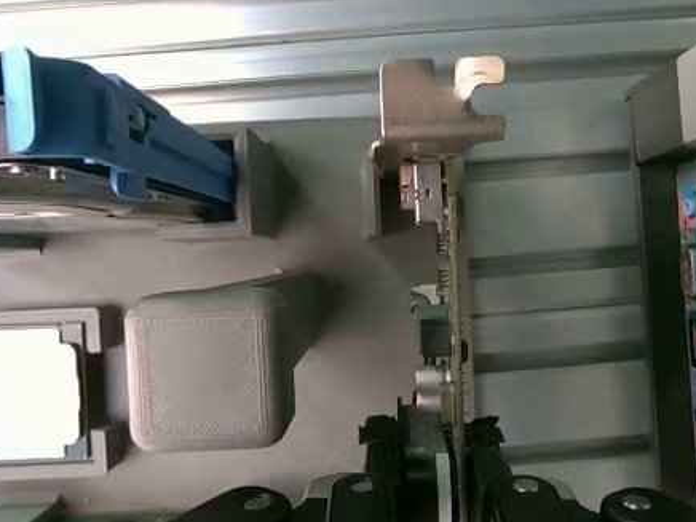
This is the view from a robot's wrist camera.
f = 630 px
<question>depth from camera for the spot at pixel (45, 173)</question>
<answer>Roughly 4.6 in.</answer>
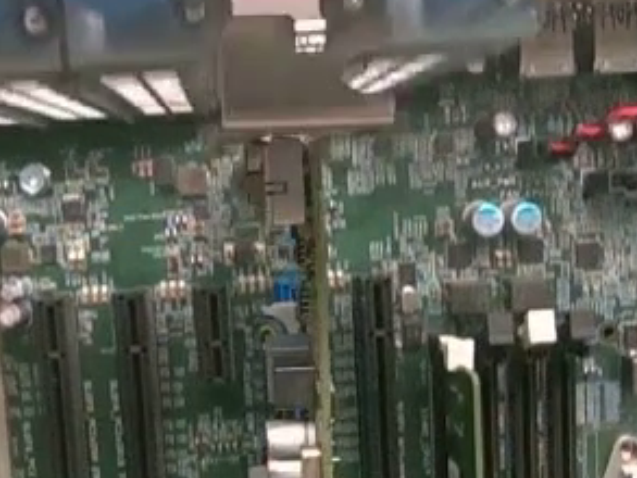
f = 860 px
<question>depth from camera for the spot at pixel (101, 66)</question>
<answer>Roughly 4.4 in.</answer>
